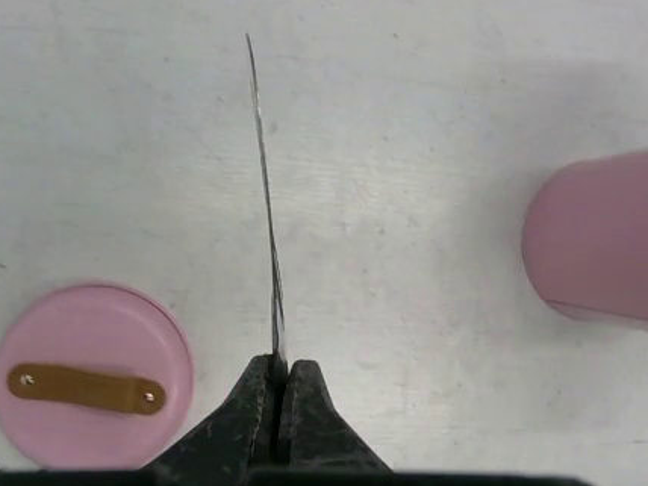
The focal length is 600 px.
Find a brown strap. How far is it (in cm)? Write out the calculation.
Position in the image: (34, 382)
Edges: (7, 377), (163, 399)
Size in pixels = sqrt((163 - 7)^2 + (399 - 377)^2) = 158 px
Actual size ≈ 8.2 cm
Distance from the camera = focal length * actual size / size in pixels = 600 * 8.2 / 158 = 31.1 cm
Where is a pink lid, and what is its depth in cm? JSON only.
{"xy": [103, 329], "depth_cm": 31.8}
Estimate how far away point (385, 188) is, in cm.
36.1
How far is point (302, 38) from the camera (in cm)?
34.4
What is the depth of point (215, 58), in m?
0.34
